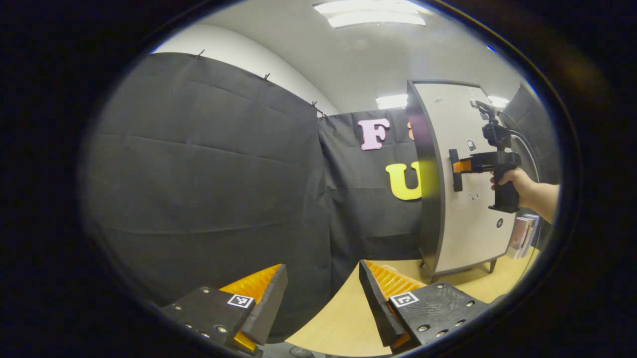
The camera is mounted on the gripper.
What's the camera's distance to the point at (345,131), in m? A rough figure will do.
roughly 1.39m

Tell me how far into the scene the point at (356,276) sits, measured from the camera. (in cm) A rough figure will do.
roughly 69cm

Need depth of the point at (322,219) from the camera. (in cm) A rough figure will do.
roughly 111cm

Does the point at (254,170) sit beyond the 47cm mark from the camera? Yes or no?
yes

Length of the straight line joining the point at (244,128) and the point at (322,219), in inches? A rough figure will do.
roughly 33in

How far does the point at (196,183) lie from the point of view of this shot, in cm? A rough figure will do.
roughly 49cm

